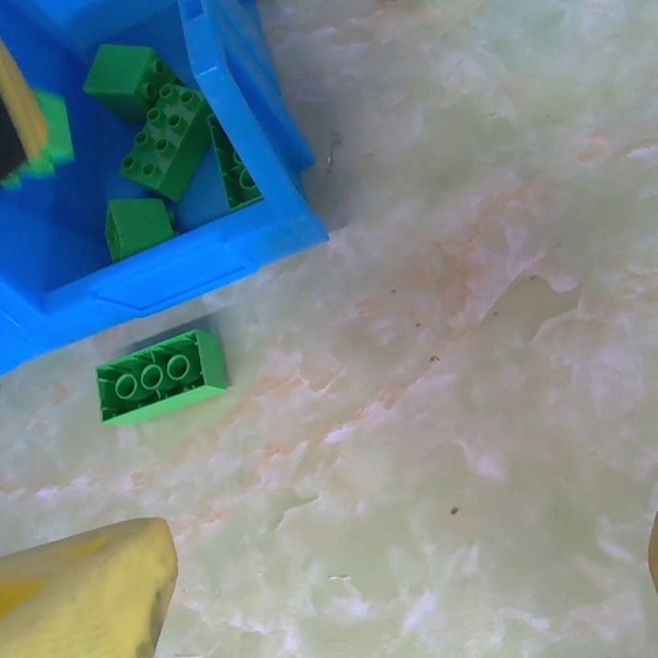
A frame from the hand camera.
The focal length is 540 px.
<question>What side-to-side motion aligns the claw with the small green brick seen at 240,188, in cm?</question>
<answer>9.0 cm to the left, approximately.</answer>
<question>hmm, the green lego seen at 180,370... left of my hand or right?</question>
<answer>Pretty sure it's left.</answer>
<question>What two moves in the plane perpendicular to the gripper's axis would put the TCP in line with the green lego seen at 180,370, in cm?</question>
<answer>Go 11.9 cm to the left and 6.5 cm down.</answer>
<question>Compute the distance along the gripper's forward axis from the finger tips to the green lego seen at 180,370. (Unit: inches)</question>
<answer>The green lego seen at 180,370 is 7.0 in ahead.</answer>
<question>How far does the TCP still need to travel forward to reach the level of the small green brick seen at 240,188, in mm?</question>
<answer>227 mm or so.</answer>
